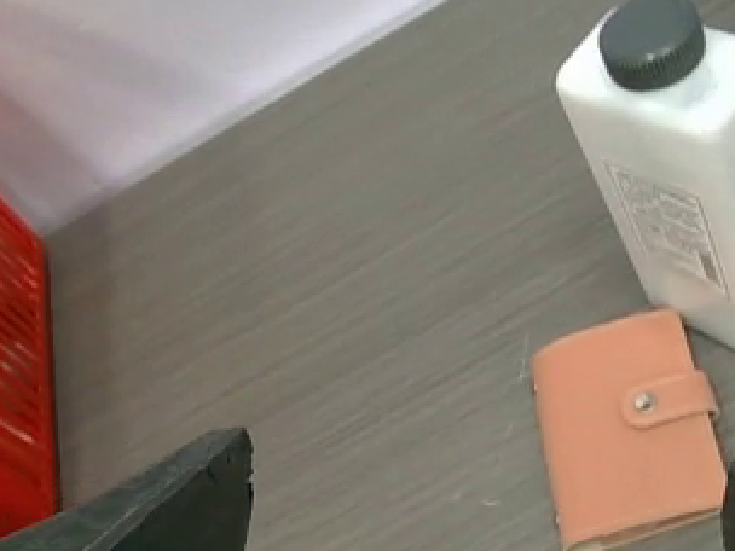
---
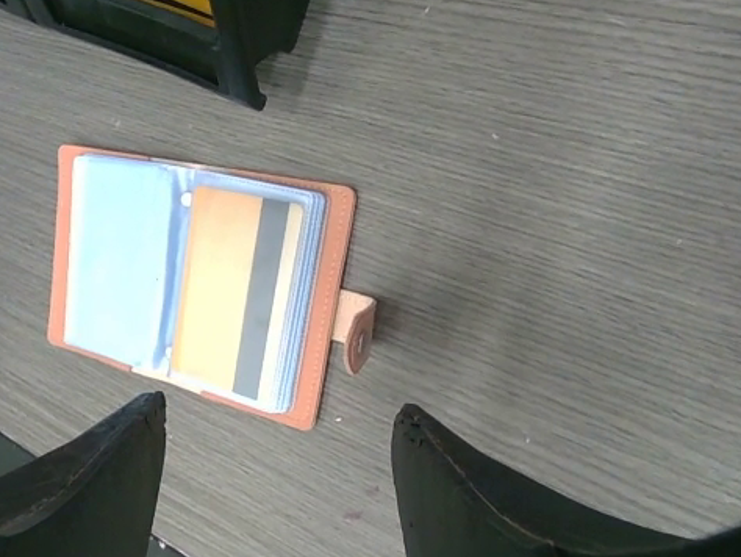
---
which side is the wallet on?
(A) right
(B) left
(B) left
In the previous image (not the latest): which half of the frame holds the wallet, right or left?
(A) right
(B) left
(A) right
